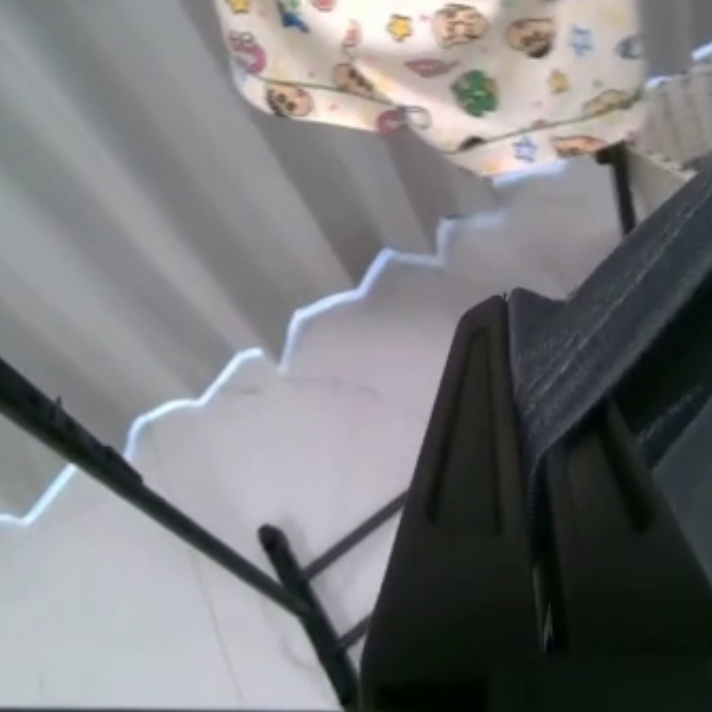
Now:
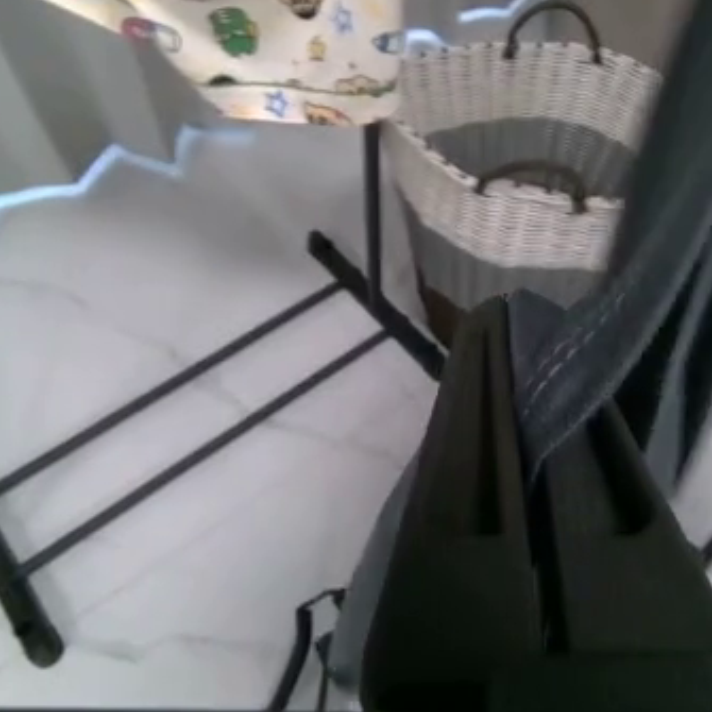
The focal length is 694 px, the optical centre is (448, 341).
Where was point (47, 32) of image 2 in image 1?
[324, 161]
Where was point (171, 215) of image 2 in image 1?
[440, 301]
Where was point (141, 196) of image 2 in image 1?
[412, 289]
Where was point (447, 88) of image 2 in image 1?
[694, 111]
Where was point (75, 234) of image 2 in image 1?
[361, 332]
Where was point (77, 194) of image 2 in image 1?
[359, 296]
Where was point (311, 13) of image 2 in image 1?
[545, 50]
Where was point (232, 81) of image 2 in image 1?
[480, 141]
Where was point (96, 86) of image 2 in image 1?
[366, 198]
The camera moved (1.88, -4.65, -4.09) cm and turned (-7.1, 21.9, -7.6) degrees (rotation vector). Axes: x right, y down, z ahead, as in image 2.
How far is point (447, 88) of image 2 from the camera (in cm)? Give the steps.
In image 1: (694, 111)
Lens distortion: small
With the camera's turn undone = (694, 111) rotated by (7.1, -21.9, 7.6) degrees = (457, 47)
Disparity in y = 47 - 88 = -41 px
Pixels from centre = 47 - 341 = -294 px
Depth = (focal length * move down - pixels from centre * move ahead) / disparity = (694 * (-4.65) - (-294) * (-4.09)) / (-41) = (-3227.1 - 1202.46) / (-41) = -4429.56 / (-41) = 108.0 cm
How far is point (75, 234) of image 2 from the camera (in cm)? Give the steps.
In image 1: (361, 332)
Lens distortion: small
With the camera's turn undone = (361, 332) rotated by (7.1, -21.9, 7.6) degrees = (69, 205)
Disparity in y = 205 - 234 = -29 px
Pixels from centre = 205 - 341 = -136 px
Depth = (focal length * move down - pixels from centre * move ahead) / disparity = (694 * (-4.65) - (-136) * (-4.09)) / (-29) = (-3227.1 - 556.24) / (-29) = -3783.34 / (-29) = 130.5 cm
